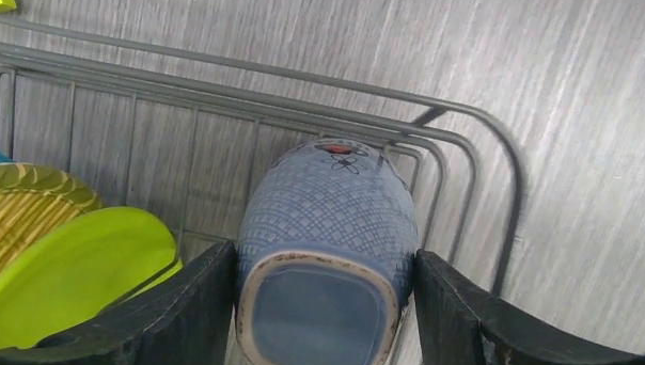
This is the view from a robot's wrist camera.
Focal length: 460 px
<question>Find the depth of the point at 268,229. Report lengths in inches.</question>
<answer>It's roughly 5.0 in from the lens.</answer>
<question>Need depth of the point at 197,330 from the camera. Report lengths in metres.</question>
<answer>It's about 0.106 m away.</answer>
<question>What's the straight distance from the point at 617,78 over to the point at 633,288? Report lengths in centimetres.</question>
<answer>Straight line: 10.6 cm.</answer>
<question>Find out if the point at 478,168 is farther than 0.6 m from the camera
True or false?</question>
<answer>False.</answer>
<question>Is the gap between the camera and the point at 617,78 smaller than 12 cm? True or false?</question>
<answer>False.</answer>
